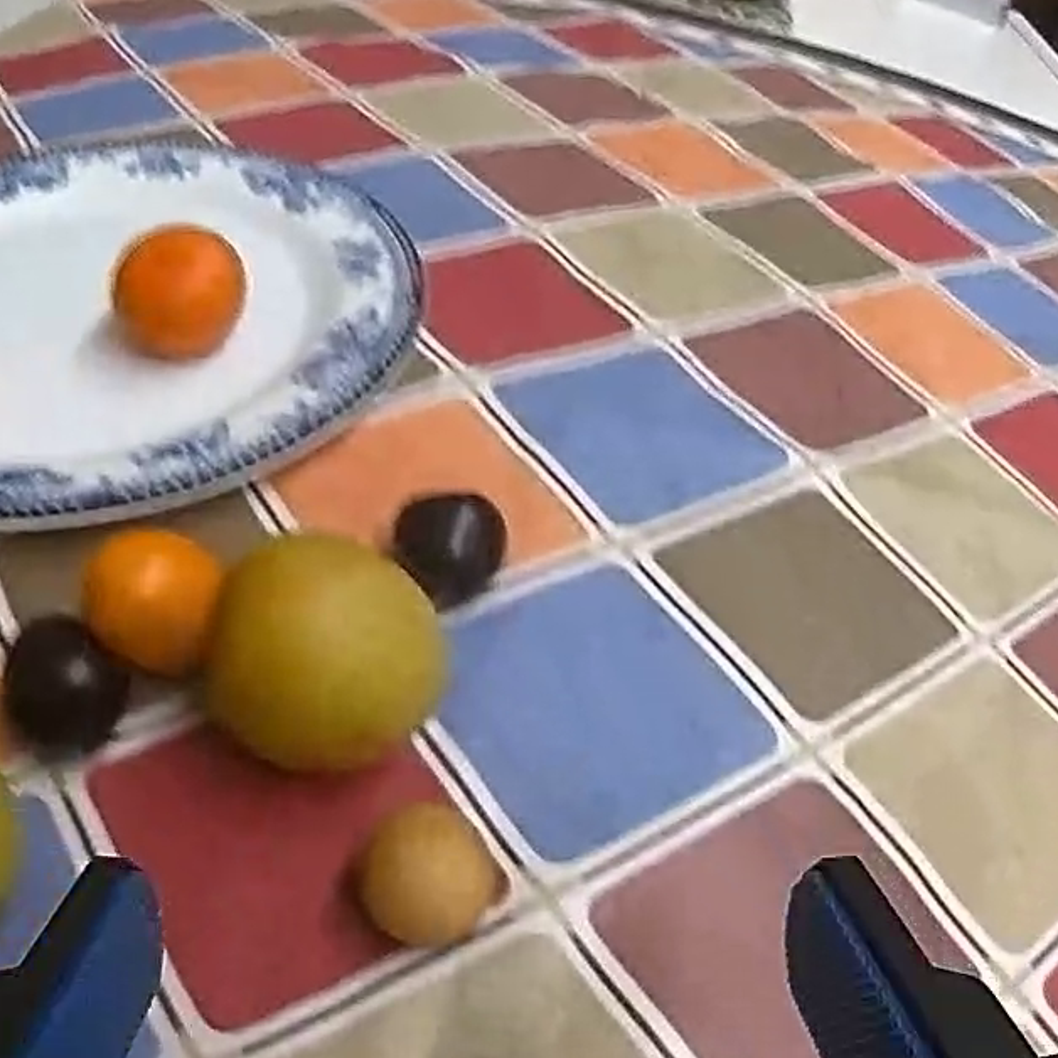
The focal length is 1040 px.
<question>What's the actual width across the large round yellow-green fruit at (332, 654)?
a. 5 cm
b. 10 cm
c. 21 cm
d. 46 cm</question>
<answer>a</answer>
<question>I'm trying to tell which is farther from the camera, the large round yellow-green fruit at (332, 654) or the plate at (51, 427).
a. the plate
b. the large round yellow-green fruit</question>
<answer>a</answer>
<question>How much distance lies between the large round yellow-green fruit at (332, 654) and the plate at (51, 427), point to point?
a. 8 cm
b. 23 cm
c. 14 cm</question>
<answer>c</answer>
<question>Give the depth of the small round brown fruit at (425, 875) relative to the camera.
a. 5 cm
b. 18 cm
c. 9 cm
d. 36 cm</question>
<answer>b</answer>
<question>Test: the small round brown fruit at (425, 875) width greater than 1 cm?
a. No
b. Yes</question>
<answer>b</answer>
